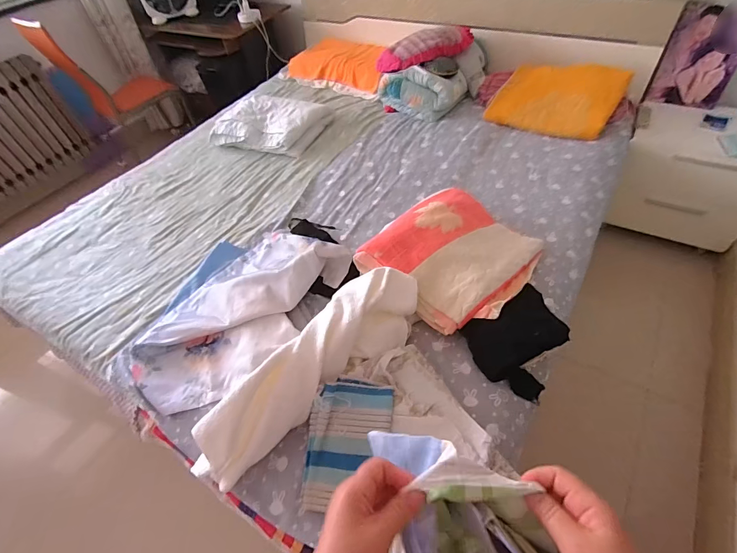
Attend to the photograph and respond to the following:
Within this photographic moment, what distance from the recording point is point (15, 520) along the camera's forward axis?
1.37 metres

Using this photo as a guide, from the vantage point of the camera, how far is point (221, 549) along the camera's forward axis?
6.566 feet

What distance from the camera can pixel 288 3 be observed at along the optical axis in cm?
232.7

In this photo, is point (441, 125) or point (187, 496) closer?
point (441, 125)

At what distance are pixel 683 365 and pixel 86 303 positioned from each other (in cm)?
211.6

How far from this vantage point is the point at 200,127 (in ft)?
6.14

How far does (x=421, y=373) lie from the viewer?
874mm

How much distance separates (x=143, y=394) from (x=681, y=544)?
63.52 inches

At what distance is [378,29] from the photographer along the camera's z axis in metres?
2.33

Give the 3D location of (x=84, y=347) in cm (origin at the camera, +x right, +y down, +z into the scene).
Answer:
(-81.4, 20.2, 106.4)

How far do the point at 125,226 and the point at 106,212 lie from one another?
0.15m

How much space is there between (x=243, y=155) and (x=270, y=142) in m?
0.14

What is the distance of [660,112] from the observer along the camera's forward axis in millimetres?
1600

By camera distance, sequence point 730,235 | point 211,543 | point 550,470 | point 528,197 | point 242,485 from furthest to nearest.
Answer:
point 211,543
point 730,235
point 528,197
point 242,485
point 550,470

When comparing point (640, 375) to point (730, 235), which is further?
point (730, 235)

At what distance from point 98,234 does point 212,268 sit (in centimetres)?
54.2

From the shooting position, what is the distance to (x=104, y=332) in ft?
3.47

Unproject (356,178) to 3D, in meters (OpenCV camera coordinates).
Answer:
(-0.046, -0.383, 1.450)

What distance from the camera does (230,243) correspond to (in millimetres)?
1267

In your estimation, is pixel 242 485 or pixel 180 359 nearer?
pixel 242 485

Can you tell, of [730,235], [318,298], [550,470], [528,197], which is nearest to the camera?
[550,470]

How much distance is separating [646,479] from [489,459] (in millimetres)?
918

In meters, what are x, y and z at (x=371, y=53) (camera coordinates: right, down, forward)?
(0.016, -1.170, 1.951)
